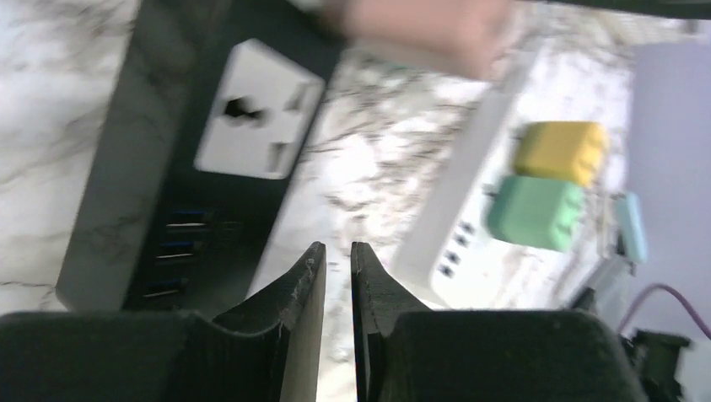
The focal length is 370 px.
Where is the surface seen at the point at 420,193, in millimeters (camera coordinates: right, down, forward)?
(43, -5, 241)

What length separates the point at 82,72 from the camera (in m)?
0.12

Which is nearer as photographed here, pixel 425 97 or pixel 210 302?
pixel 210 302

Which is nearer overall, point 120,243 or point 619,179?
point 120,243

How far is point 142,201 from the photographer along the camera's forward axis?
9.6 cm

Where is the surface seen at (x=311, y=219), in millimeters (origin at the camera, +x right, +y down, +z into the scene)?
(-22, 10, 186)

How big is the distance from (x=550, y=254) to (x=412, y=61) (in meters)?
0.39

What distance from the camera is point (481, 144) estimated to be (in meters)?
0.25

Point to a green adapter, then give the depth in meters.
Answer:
(535, 212), 0.218 meters

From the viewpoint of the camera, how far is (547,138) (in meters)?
0.24

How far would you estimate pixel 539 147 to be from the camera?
24.4 centimetres

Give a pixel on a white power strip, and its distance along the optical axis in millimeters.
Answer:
(470, 201), 226 millimeters

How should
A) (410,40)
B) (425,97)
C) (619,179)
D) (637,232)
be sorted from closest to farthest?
(410,40), (425,97), (637,232), (619,179)

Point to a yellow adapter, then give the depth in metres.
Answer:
(561, 152), 0.231 metres

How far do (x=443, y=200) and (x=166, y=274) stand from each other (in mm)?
175

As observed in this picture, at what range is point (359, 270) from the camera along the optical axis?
0.353ft

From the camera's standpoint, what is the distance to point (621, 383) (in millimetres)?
30

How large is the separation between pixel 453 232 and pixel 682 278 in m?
0.64

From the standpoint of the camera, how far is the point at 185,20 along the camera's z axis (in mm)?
85

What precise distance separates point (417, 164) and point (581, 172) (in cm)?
10.1
